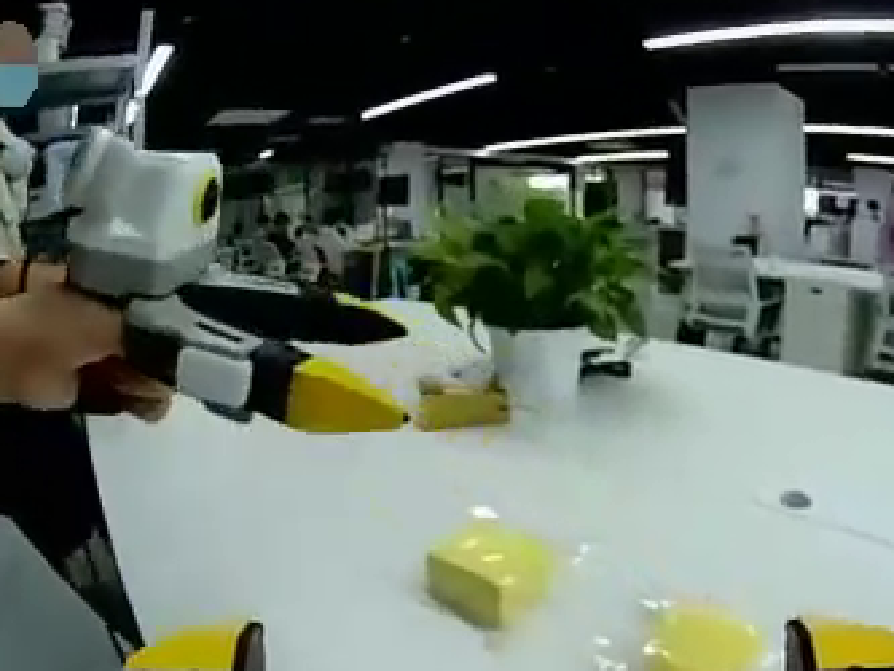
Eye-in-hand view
Prompt: Considering only width, is the square block at column 495, row 570 too wide to pass between fingers opened to 0.13 meters?
Response: No

Prompt: To move the square block at column 495, row 570 onto the spot where the small yellow packet at column 460, row 406 is, which way and how far in camera left/right, up/down and forward/back? In meters, please. No need to be exact.
Response: Left: 0.07 meters, up: 0.11 meters, forward: 0.39 meters

